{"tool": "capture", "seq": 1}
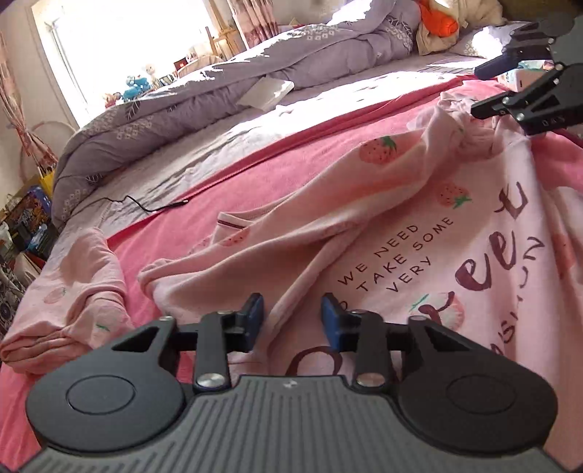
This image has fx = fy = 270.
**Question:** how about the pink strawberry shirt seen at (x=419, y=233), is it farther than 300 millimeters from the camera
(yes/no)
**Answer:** No.

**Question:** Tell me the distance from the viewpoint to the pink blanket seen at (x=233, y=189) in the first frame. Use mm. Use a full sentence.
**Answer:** Looking through the camera, the pink blanket seen at (x=233, y=189) in the first frame is about 350 millimeters away.

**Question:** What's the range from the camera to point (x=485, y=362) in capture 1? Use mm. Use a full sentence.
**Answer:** The camera sees point (x=485, y=362) in capture 1 at a depth of 57 millimeters.

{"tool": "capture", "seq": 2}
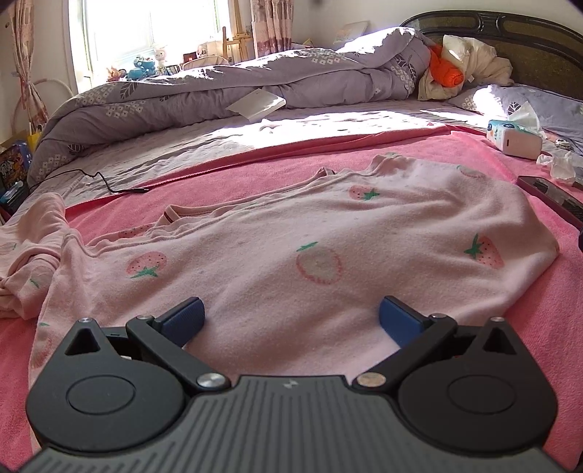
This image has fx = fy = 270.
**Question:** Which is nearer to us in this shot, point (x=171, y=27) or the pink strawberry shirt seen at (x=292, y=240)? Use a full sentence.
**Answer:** Checking point (x=171, y=27) against the pink strawberry shirt seen at (x=292, y=240), the one with less depth is the pink strawberry shirt seen at (x=292, y=240).

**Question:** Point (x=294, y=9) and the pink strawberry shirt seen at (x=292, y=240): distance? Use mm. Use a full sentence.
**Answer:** The vector from point (x=294, y=9) to the pink strawberry shirt seen at (x=292, y=240) has a length of 2646 millimeters.

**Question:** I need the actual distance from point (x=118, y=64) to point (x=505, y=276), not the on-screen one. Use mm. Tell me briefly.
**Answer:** The straight-line distance between point (x=118, y=64) and point (x=505, y=276) is 3338 millimeters.

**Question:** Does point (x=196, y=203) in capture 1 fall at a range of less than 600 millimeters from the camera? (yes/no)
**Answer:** Yes.

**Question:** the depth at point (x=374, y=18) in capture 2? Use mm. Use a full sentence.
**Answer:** The distance from the camera to point (x=374, y=18) in capture 2 comes out to 1410 millimeters.

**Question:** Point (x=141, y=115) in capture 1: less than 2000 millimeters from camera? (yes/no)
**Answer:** Yes.

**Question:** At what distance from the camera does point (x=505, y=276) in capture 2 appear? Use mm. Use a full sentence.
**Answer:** From where the picture was taken, point (x=505, y=276) in capture 2 is about 141 millimeters away.

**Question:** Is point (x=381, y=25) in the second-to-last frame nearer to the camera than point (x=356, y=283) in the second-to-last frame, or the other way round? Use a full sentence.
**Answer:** Looking at point (x=356, y=283) in the second-to-last frame and point (x=381, y=25) in the second-to-last frame, the camera sits closer to point (x=356, y=283) in the second-to-last frame.

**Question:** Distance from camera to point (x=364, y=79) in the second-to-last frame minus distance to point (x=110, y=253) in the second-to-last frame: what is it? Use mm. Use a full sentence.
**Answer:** The additional distance from the camera to point (x=364, y=79) in the second-to-last frame, beyond point (x=110, y=253) in the second-to-last frame, is 453 millimeters.

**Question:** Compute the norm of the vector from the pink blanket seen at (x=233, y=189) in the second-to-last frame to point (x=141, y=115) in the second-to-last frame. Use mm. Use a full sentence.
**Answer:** Measured in 3D, the distance from the pink blanket seen at (x=233, y=189) in the second-to-last frame to point (x=141, y=115) in the second-to-last frame is 673 millimeters.

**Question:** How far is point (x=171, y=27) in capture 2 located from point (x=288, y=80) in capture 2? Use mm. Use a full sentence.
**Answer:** A straight line from point (x=171, y=27) in capture 2 to point (x=288, y=80) in capture 2 would be 2433 millimeters long.

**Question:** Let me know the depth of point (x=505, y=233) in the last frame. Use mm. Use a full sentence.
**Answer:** The camera depth at point (x=505, y=233) in the last frame is 163 millimeters.

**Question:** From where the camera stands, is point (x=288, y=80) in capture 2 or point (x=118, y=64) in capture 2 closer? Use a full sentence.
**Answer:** Of point (x=288, y=80) in capture 2 and point (x=118, y=64) in capture 2, the camera is closer to point (x=288, y=80) in capture 2.

